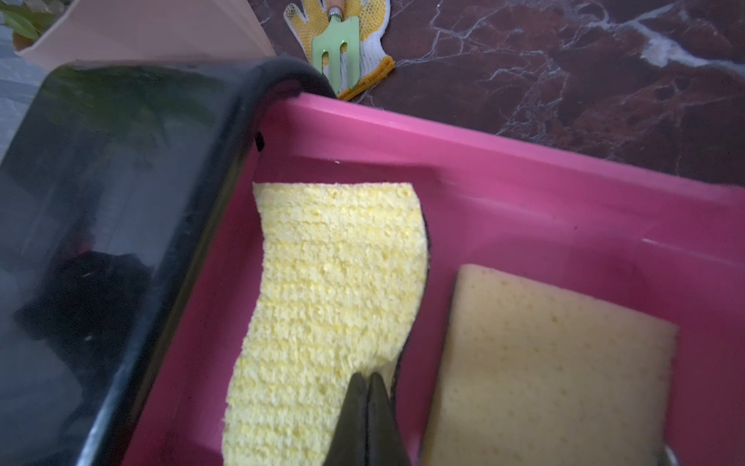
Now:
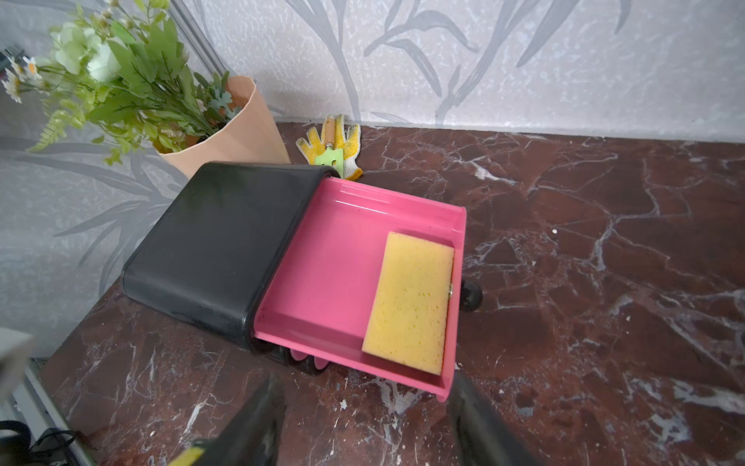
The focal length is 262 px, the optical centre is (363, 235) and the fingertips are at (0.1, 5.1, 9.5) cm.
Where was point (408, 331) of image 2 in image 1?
out of view
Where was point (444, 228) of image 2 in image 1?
[617, 234]
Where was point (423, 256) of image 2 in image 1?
[574, 350]
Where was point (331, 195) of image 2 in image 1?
[306, 144]
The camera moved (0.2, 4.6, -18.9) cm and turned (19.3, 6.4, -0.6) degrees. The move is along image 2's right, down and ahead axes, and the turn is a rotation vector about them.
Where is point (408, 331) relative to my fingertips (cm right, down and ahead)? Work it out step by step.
Match in image 1: out of view, so can't triangulate
Depth ≈ 23.7 cm
Right of the camera ≈ 4.0 cm
Down from the camera ≈ 8.1 cm
From the fingertips = (right, down, depth) - fingertips = (4.0, 8.1, 23.7) - (0.1, 5.1, 9.5) = (3.9, 3.0, 14.2) cm
Would closing now pinch that exact spot? no
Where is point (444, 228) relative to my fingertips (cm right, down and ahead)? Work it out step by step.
Match in image 1: (617, 234)
Lens distortion: small
Corrected for the turn = (617, 234) rotated by (-19.3, -6.4, 0.6) degrees = (577, 324)
Parallax in x = 577 - 444 = 133 px
Pixels from centre = 577 - 363 = 214 px
Depth = (focal length · move right - pixels from centre · move ahead) / parallax = (262 · 0.2 - 214 · (-18.9)) / 133 = (52.4 - (-4044.6)) / 133 = 4097 / 133 = 30.8 cm
Right of the camera = (x - centre x) · depth / focal length = (444 - 363) · 30.8 / 262 = 9.5 cm
Down from the camera = (y - centre y) · depth / focal length = (228 - 235) · 30.8 / 262 = -0.8 cm
From the fingertips = (right, down, depth) - fingertips = (9.5, -0.8, 30.8) - (0.1, 5.1, 9.5) = (9.4, -5.9, 21.3) cm
Would closing now pinch that exact spot? no
